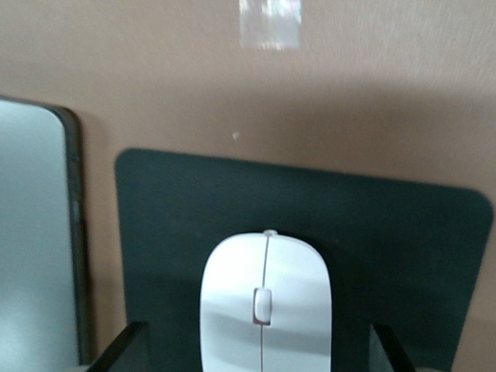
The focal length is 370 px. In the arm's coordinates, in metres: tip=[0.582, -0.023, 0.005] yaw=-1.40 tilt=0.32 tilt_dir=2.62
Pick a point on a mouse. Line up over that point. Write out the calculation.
Mouse: at (265, 292)
Where the gripper would land: (260, 332)
Gap right in the picture ≈ 0.002 m
Gap up in the picture ≈ 0.020 m
Picture right, in the arm's axes = (cos(yaw), sin(yaw)) = (cos(-1.40), sin(-1.40)) = (0.170, -0.985)
Picture up, in the arm's axes = (-sin(yaw), cos(yaw)) = (0.985, 0.170)
Move = gap right × picture right + gap up × picture up = 0.002 × (0.170, -0.985) + 0.020 × (0.985, 0.170) = (0.020, 0.001) m
New position = tip + move = (0.582, -0.023) + (0.020, 0.001) = (0.602, -0.022) m
Length of the move = √(0.020² + 0.001²) = 0.02002 m
Lined up to begin with (within 0.02 m)? 0.02002 ≥ 0.02, so no
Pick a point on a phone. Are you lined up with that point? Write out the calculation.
Phone: at (29, 278)
Where the gripper would land: (260, 332)
Gap right in the picture ≈ -0.122 m
Gap up in the picture ≈ 0.012 m
Picture right, in the arm's axes = (cos(yaw), sin(yaw)) = (cos(-1.40), sin(-1.40)) = (0.170, -0.985)
Picture up, in the arm's axes = (-sin(yaw), cos(yaw)) = (0.985, 0.170)
Move = gap right × picture right + gap up × picture up = -0.122 × (0.170, -0.985) + 0.012 × (0.985, 0.170) = (-0.009, 0.122) m
New position = tip + move = (0.582, -0.023) + (-0.009, 0.122) = (0.573, 0.099) m
Length of the move = √((-0.009)² + 0.122²) = 0.122 m
Lined up (within 0.02 m)? 0.122 ≥ 0.02, so no
